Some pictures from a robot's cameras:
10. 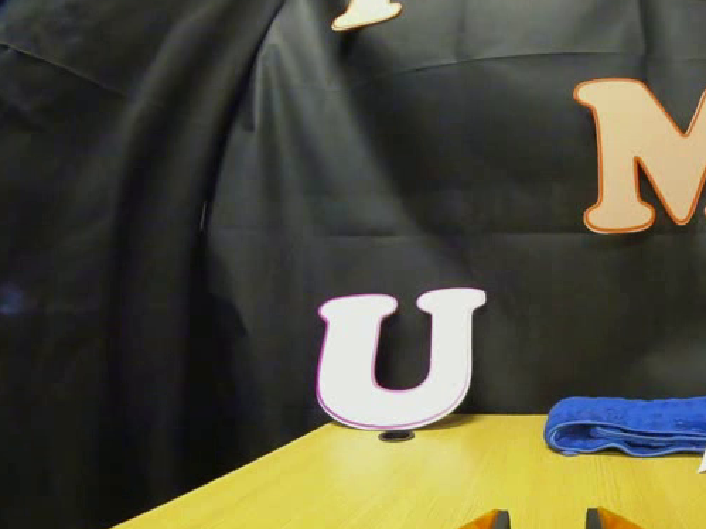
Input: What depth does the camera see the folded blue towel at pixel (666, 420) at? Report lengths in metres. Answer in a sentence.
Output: The distance from the camera to the folded blue towel at pixel (666, 420) comes out to 0.490 m.
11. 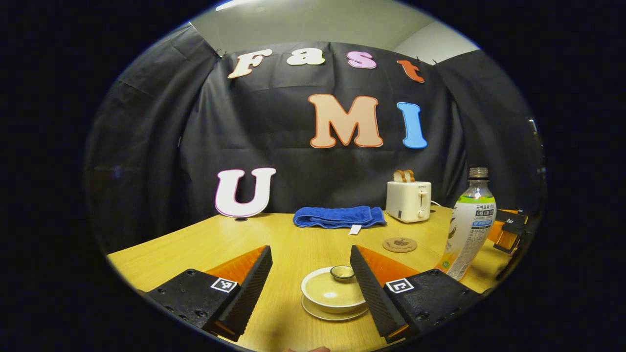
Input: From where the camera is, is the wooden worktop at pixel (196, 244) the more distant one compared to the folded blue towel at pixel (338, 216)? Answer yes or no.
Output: no
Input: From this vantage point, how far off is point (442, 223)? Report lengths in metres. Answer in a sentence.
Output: The z-distance from the camera to point (442, 223) is 0.459 m.
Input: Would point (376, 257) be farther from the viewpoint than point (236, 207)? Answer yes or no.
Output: no
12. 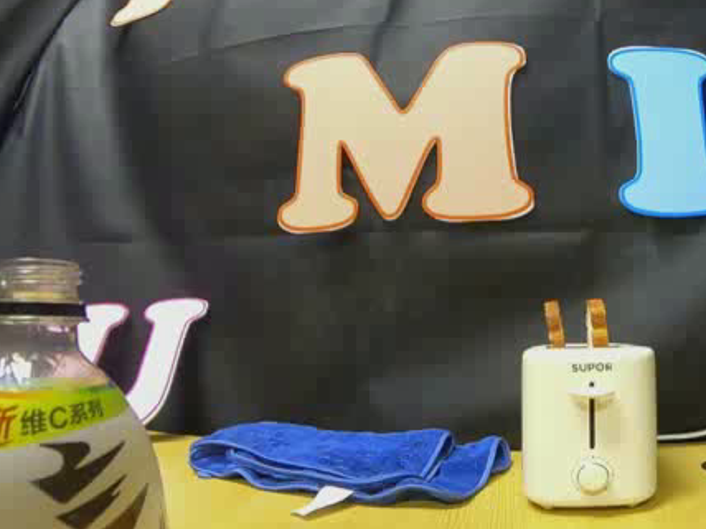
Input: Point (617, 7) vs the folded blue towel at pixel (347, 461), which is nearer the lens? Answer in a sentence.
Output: Of point (617, 7) and the folded blue towel at pixel (347, 461), the lower depth value goes to the folded blue towel at pixel (347, 461).
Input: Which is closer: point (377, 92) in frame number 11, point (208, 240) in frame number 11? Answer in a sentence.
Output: Of point (377, 92) in frame number 11 and point (208, 240) in frame number 11, the one in front from the camera's view is point (208, 240) in frame number 11.
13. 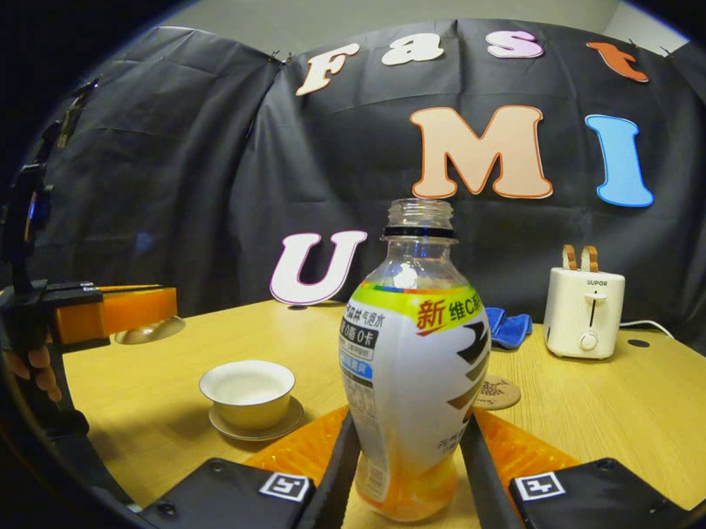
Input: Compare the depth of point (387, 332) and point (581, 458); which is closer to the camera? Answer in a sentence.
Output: In this photo, of point (387, 332) and point (581, 458), the one closer to the camera is point (387, 332).
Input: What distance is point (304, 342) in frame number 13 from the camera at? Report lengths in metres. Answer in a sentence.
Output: Along the camera's viewing axis, point (304, 342) in frame number 13 is 0.531 m out.
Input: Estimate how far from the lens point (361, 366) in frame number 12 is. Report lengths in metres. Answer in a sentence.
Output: Point (361, 366) in frame number 12 has a depth from the camera of 0.846 m.
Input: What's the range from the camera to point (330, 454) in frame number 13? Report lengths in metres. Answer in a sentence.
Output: Point (330, 454) in frame number 13 appears at a camera distance of 0.089 m.
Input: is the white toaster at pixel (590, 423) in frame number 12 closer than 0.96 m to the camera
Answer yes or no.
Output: yes
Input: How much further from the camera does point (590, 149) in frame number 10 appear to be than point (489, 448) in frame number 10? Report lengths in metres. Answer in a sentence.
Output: Depth-wise, point (590, 149) in frame number 10 exceeds point (489, 448) in frame number 10 by 0.165 m.
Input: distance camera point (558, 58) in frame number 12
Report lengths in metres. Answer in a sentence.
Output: Point (558, 58) in frame number 12 is at a depth of 0.770 m.
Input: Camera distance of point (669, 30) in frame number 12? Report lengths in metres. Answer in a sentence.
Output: Looking through the camera, point (669, 30) in frame number 12 is about 0.716 m away.
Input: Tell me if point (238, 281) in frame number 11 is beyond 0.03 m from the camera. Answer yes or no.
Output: yes
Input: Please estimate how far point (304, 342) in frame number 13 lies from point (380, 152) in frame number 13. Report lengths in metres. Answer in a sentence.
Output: The 3D distance between point (304, 342) in frame number 13 and point (380, 152) in frame number 13 comes to 0.712 m.
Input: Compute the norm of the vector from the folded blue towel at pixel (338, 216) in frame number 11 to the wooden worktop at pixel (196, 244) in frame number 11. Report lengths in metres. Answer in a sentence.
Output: The Euclidean distance from the folded blue towel at pixel (338, 216) in frame number 11 to the wooden worktop at pixel (196, 244) in frame number 11 measures 0.516 m.
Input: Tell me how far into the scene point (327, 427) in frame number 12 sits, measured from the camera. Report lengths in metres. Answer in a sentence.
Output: Point (327, 427) in frame number 12 appears at a camera distance of 0.866 m.
